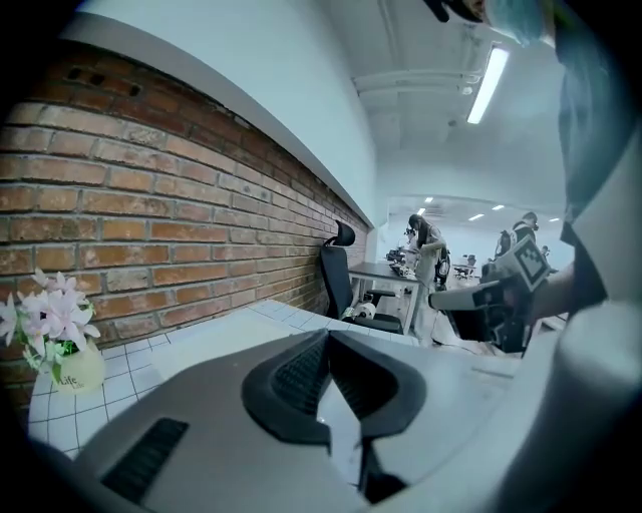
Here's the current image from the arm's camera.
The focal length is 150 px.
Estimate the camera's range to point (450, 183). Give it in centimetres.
204.5 centimetres

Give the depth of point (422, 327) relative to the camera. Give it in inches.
58.8 inches

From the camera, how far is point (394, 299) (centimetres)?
286.5 centimetres

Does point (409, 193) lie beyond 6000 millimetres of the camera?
no

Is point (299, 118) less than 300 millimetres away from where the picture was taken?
no

